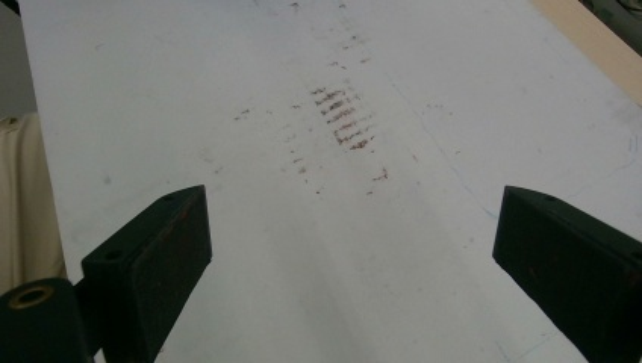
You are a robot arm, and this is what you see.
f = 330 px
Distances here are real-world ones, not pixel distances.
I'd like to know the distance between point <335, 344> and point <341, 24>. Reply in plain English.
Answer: Just about 30 centimeters.
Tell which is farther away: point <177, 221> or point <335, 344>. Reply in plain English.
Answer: The farther one is point <335, 344>.
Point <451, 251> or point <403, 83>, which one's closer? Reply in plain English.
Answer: Closer: point <451, 251>
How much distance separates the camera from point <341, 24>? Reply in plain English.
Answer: 34 centimeters or so.
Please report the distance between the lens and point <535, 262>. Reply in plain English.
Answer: Point <535, 262> sits about 8 centimeters away.
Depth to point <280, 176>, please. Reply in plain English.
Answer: I'd say 27 centimeters.
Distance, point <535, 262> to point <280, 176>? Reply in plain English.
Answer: They're about 21 centimeters apart.
